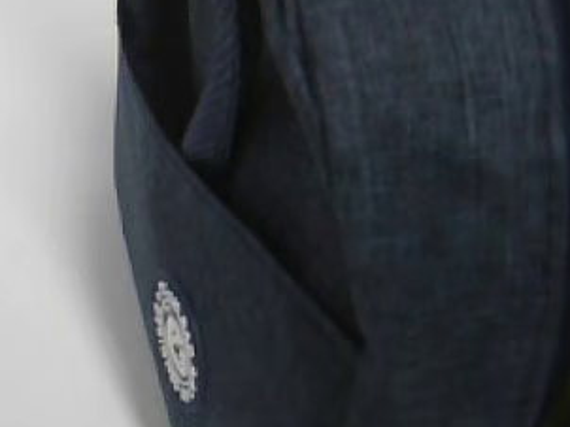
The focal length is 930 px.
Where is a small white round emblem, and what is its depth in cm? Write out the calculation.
Pixel: (176, 341)
Edges: (161, 281), (188, 403)
Span in the image = sqrt((188 - 161)**2 + (403 - 281)**2) = 125 px
Real span ~ 3.5 cm
Distance from the camera = focal length * real span / span in the image = 930 * 3.5 / 125 = 26.0 cm
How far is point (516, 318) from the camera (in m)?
0.169
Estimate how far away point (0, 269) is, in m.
0.354
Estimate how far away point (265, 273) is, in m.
0.194
